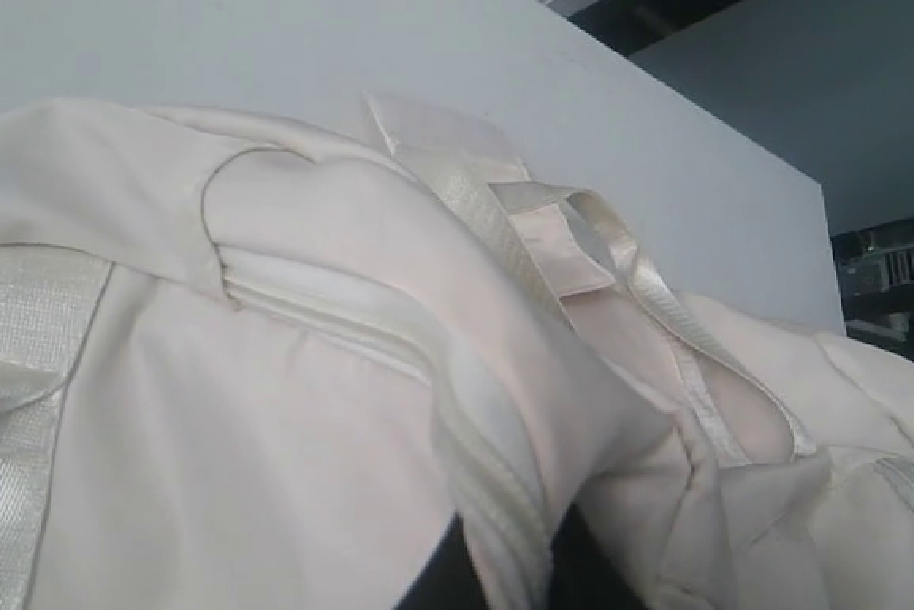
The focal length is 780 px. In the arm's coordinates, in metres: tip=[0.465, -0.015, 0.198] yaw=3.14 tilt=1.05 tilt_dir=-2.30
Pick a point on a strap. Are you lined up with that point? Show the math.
Strap: at (51, 285)
Spot straight below the gripper: (138, 581)
Offset right in the image ≈ -0.028 m
Offset up in the image ≈ 0.074 m
Image right, in the arm's axes = (cos(yaw), sin(yaw)) = (cos(3.14), sin(3.14)) = (-1.000, 0.002)
Image up, in the arm's axes = (-sin(yaw), cos(yaw)) = (-0.002, -1.000)
Move = offset right × image right + offset up × image up = -0.028 × (-1.000, 0.002) + 0.074 × (-0.002, -1.000) = (0.028, -0.074) m
New position = tip + move = (0.465, -0.015) + (0.028, -0.074) = (0.493, -0.089) m
Distance to move = √(0.028² + (-0.074)²) = 0.079 m
Lined up (within 0.02 m)? 0.079 ≥ 0.02, so no
